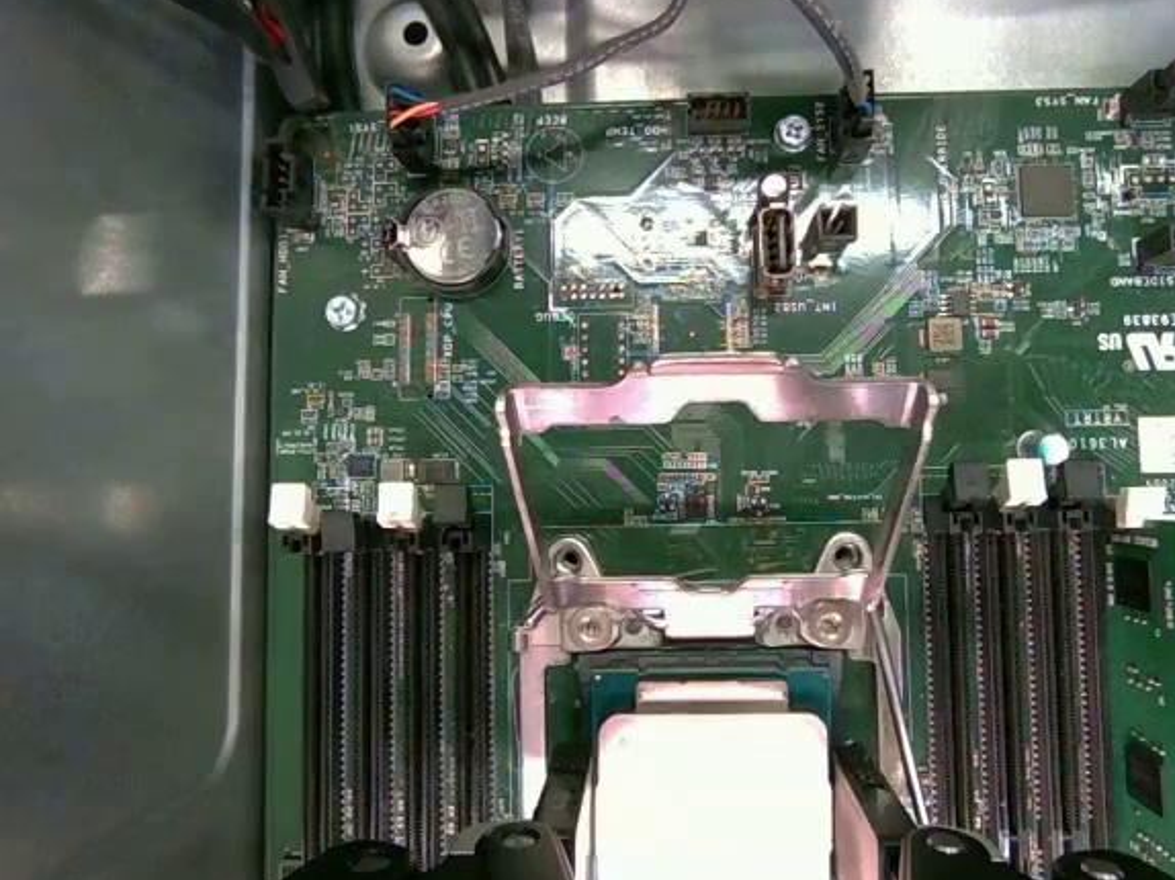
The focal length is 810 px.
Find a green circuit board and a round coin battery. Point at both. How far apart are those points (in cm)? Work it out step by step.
Green circuit board: at (615, 252), depth ≈ 16.9 cm
Round coin battery: at (451, 240), depth ≈ 16.3 cm
Offset in the image plane ≈ 3.3 cm
Depth offset = 16.9 − 16.3 = 0.6 cm
Total distance = √(offset in the image plane² + depth offset²) = √(3.3² + 0.6²) = 3.4 cm
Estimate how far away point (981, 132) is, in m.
0.168
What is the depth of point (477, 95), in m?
0.150
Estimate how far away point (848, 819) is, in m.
0.134
